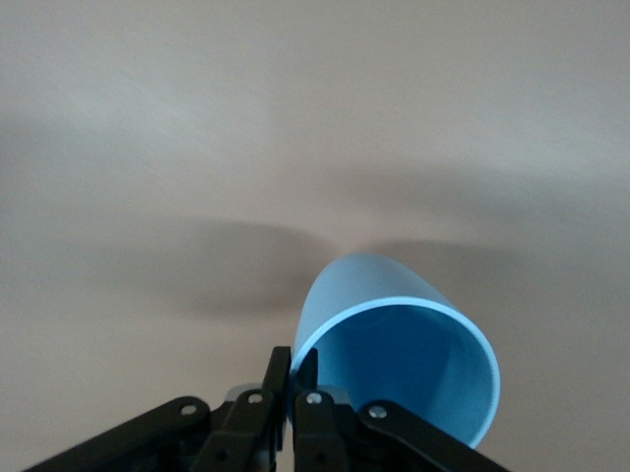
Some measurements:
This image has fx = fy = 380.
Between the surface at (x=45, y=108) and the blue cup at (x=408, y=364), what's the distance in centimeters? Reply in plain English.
Roughly 29.5 cm.
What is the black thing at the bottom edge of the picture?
A robotic gripper
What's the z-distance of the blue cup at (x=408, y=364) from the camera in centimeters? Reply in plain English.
Depth: 21.2 cm.
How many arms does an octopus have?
An octopus has eight arms.
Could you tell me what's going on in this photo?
A black gripper is holding a light blue cup by its rim above a plain, pale surface with soft shadows.
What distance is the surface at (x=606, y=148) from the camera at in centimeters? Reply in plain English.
I'd estimate 27.6 cm.
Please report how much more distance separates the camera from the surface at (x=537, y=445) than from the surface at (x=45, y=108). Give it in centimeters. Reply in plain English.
7.1 cm farther.
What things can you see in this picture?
A light blue cup and a black gripper are in view against a plain greyish surface.
